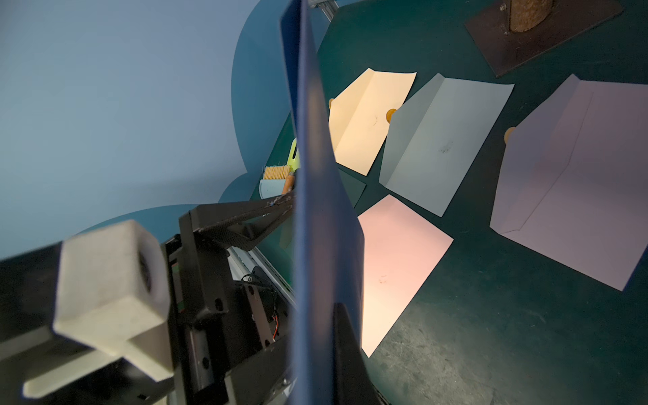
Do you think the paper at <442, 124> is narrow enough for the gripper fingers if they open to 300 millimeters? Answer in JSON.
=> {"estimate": true}
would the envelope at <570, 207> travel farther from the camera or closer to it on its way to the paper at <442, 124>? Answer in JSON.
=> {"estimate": "farther"}
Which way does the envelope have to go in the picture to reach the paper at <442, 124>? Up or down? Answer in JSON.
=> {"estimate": "up"}
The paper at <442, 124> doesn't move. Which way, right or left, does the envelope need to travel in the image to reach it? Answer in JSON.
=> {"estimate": "left"}
